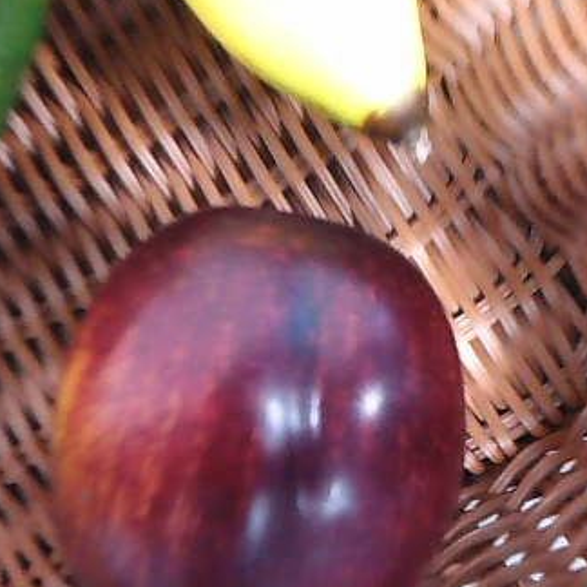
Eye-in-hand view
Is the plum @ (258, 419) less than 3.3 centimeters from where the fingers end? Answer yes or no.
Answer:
yes
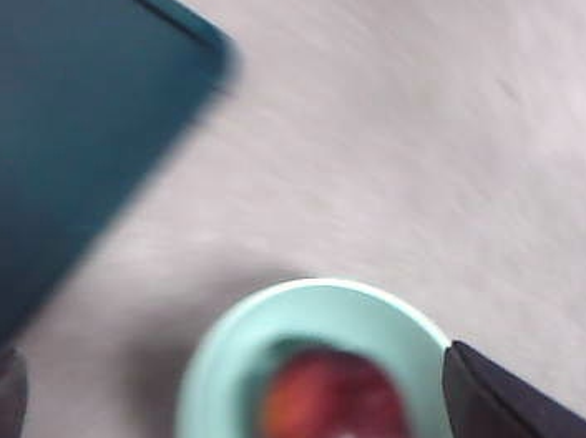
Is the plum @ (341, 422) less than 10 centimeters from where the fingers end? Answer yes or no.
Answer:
no
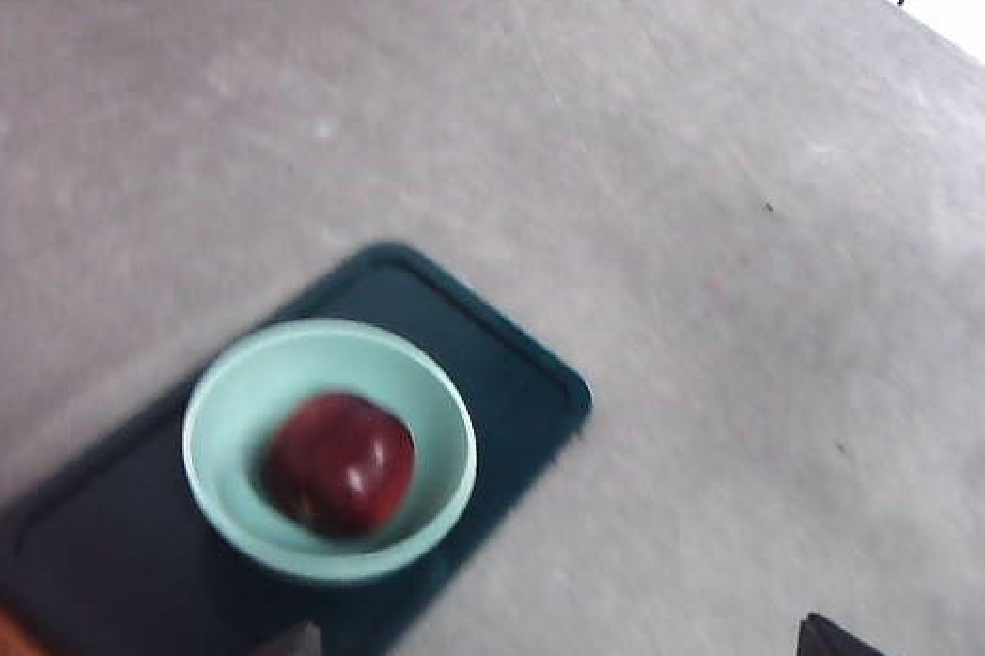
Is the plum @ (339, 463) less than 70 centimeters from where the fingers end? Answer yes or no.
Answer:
yes
